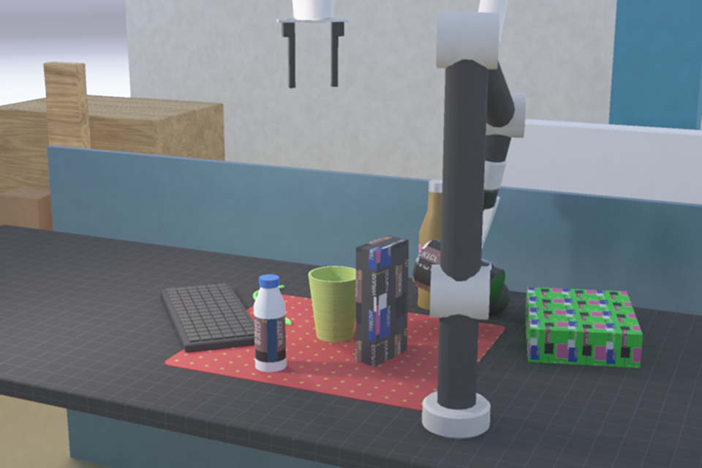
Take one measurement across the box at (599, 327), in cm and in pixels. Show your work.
True size ≈ 17.5 cm
Endpoints: (526, 324), (640, 330)
Apparent size = √((640 - 526)² + (330 - 324)²) = 114 px
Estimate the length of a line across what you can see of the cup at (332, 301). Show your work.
True size ≈ 13.1 cm
Endpoints: (332, 266), (332, 341)
Apparent size = 341 - 266 = 75 px
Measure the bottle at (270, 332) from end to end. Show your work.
True size ≈ 15.1 cm
Endpoints: (269, 275), (271, 371)
Apparent size = √((271 - 269)² + (371 - 275)²) = 96 px
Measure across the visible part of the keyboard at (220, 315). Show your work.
True size ≈ 12.9 cm
Endpoints: (172, 321), (247, 313)
Apparent size = √((247 - 172)² + (321 - 313)²) = 75 px
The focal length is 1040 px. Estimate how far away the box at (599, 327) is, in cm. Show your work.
Depth = focal length × true size / apparent size = 1040 × 17.5 / 114 = 159.6 cm
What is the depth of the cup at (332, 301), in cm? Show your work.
Depth = focal length × true size / apparent size = 1040 × 13.1 / 75 = 181.7 cm
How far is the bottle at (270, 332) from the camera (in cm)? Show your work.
Depth = focal length × true size / apparent size = 1040 × 15.1 / 96 = 163.6 cm
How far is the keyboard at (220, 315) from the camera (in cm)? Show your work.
Depth = focal length × true size / apparent size = 1040 × 12.9 / 75 = 178.9 cm
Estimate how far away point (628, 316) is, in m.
1.677
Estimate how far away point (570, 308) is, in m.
1.711
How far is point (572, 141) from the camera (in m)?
2.920
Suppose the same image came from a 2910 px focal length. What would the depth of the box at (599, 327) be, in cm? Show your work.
Depth = focal length × true size / apparent size = 2910 × 17.5 / 114 = 446.7 cm
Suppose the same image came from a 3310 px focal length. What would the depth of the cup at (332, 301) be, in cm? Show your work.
Depth = focal length × true size / apparent size = 3310 × 13.1 / 75 = 578.1 cm
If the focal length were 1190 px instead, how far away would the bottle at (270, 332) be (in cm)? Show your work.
Depth = focal length × true size / apparent size = 1190 × 15.1 / 96 = 187.2 cm
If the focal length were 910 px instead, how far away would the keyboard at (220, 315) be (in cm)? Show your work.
Depth = focal length × true size / apparent size = 910 × 12.9 / 75 = 156.5 cm
